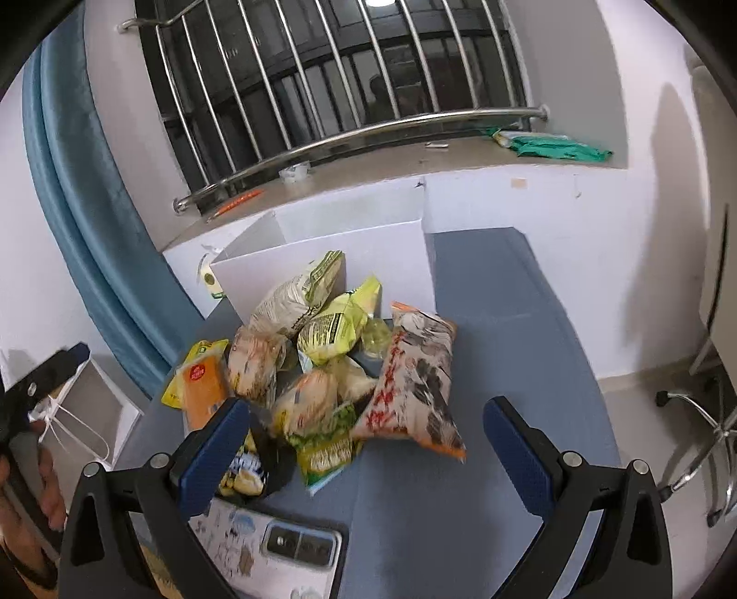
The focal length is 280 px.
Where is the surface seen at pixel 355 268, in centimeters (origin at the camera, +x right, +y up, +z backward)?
(-0.9, 5.3, -30.3)

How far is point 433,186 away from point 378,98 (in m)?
0.537

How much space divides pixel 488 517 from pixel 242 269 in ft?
1.195

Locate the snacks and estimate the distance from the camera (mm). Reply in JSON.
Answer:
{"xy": [331, 364], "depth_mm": 254}

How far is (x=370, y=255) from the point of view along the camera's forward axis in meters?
0.290

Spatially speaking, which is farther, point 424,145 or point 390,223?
point 424,145

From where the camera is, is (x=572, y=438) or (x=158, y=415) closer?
(x=572, y=438)

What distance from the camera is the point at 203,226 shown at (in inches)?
26.41

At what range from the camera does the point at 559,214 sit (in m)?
0.423

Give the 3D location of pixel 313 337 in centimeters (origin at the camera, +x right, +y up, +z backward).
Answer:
(-4.7, -1.9, -26.4)

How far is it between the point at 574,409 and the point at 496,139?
0.714 meters

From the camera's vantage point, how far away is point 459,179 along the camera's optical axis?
1.414 feet

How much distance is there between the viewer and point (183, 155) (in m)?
0.756

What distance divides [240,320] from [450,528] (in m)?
0.417

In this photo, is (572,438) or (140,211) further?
(140,211)

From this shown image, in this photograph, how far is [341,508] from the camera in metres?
0.183

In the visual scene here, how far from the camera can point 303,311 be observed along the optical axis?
0.264 meters

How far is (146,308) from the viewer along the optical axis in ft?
1.917
